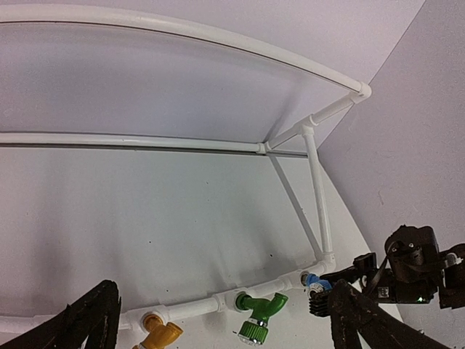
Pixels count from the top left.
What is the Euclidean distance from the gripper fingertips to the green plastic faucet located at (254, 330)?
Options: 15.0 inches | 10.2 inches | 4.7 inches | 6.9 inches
10.2 inches

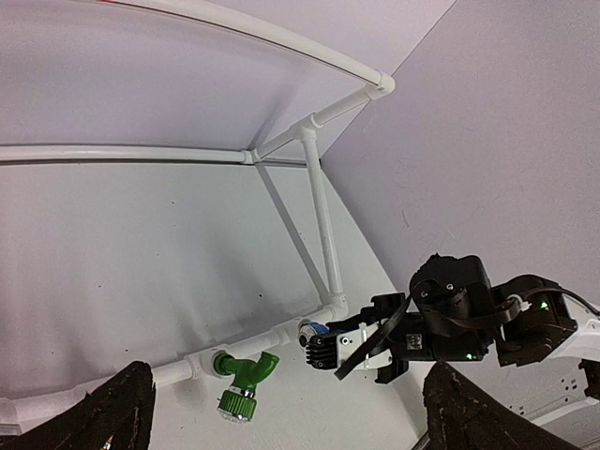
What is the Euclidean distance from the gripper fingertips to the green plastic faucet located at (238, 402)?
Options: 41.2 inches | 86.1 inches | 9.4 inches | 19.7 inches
9.4 inches

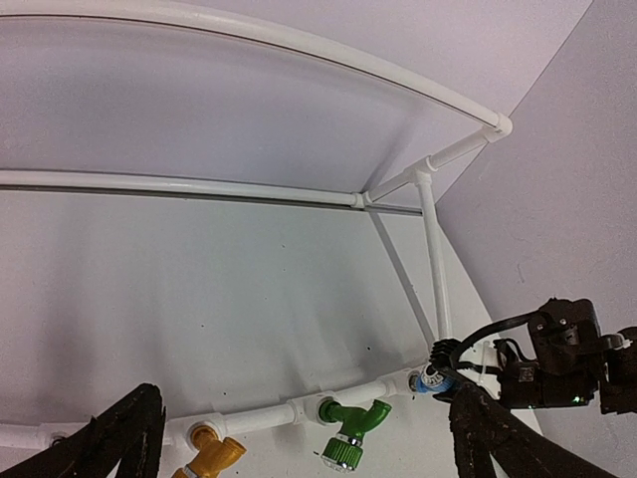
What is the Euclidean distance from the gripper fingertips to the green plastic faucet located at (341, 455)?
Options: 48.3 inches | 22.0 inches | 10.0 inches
10.0 inches

